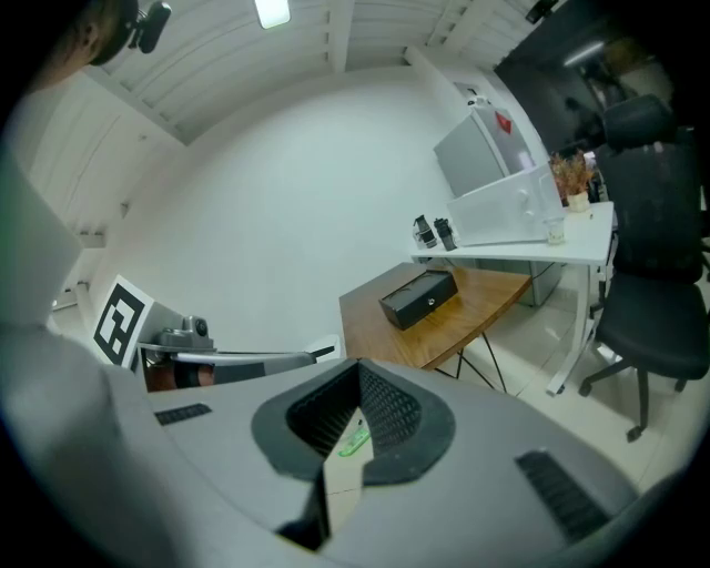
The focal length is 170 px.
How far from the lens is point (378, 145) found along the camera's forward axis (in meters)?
1.180

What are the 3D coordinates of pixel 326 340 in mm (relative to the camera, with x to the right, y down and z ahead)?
(-220, 461, 1221)

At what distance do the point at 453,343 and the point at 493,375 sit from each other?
85.8 centimetres

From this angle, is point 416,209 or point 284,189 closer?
point 284,189

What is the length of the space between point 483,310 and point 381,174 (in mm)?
1244

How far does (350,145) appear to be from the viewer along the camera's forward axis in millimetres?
1155

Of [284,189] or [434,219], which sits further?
[434,219]

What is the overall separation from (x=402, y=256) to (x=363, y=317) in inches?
30.14

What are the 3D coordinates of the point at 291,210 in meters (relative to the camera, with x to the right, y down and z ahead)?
(-0.485, -0.516, 1.171)

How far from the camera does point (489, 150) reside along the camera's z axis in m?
0.742

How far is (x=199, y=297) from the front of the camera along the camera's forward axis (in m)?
1.148

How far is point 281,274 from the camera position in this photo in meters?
1.222

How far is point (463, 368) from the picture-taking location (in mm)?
948

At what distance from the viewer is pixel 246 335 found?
4.072 feet

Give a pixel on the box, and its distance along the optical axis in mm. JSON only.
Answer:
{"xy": [418, 298], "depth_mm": 498}

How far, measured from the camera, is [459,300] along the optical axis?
1.596 ft

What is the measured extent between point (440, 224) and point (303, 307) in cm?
111.0
